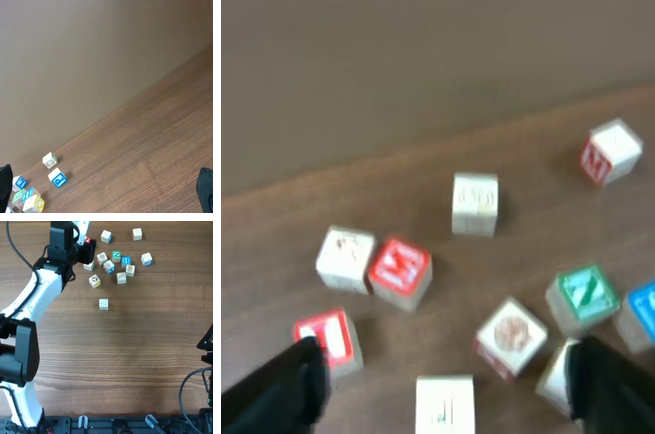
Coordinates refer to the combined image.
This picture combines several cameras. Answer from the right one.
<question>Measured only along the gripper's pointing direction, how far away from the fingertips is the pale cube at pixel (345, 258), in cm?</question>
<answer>about 13.6cm</answer>
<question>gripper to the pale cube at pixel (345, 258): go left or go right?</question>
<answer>left</answer>
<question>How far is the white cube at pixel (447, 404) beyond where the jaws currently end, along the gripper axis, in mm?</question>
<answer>about 68mm</answer>
